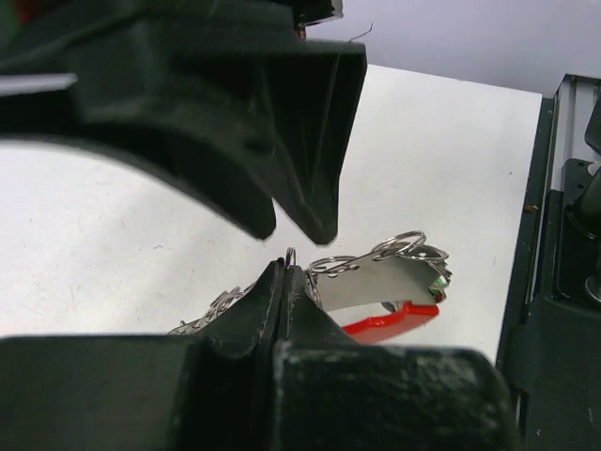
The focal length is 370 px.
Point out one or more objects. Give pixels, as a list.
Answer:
- keyring (380,287)

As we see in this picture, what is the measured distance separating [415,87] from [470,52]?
4.72 inches

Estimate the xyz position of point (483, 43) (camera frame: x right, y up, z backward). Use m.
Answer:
(0.283, 0.285, -0.560)

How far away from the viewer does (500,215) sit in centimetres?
38.0

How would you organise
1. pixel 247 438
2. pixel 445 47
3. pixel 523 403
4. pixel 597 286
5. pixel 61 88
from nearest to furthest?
pixel 247 438, pixel 61 88, pixel 523 403, pixel 597 286, pixel 445 47

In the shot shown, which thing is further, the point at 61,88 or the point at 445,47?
the point at 445,47

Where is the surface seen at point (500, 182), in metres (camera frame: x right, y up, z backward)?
(0.227, 0.053, -0.411)

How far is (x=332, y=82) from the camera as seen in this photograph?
126 millimetres

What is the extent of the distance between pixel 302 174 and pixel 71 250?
34.5cm

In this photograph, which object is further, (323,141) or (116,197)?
(116,197)

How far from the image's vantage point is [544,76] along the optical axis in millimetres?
555

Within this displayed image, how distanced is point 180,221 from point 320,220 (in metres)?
0.287

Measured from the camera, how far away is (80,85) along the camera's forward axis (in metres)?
0.066

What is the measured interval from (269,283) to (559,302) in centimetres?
30.5

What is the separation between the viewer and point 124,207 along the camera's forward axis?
1.373ft

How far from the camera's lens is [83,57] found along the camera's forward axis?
63mm

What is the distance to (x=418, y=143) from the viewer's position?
18.27 inches

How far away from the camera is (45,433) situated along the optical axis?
2.9 cm
